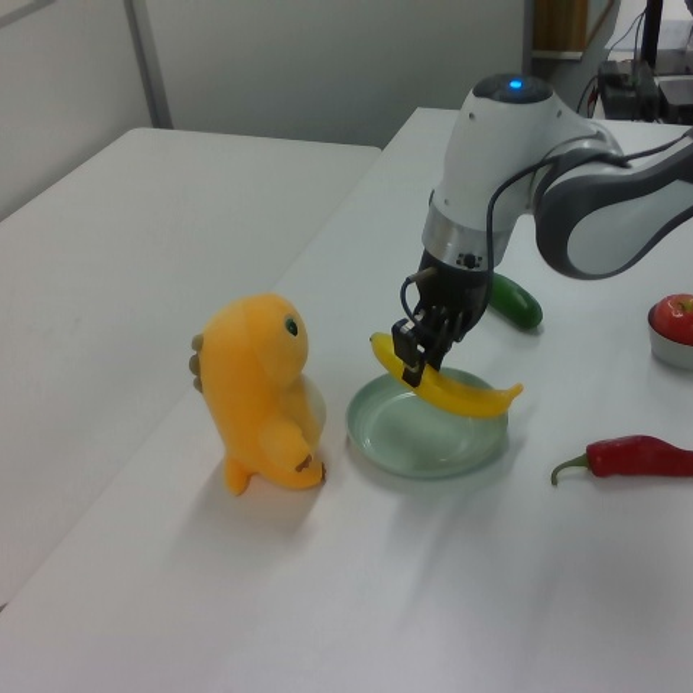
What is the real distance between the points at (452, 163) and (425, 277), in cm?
13.2
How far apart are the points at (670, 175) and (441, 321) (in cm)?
29.4
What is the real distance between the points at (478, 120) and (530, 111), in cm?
4.7
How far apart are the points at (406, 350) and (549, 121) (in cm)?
27.9
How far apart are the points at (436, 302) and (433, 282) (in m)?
0.023
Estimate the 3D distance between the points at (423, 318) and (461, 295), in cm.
4.9
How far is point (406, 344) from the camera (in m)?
0.930
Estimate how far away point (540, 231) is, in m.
0.784
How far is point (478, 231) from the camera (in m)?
0.850
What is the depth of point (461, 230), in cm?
85.3
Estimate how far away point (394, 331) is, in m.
0.931
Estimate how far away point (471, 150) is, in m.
0.808
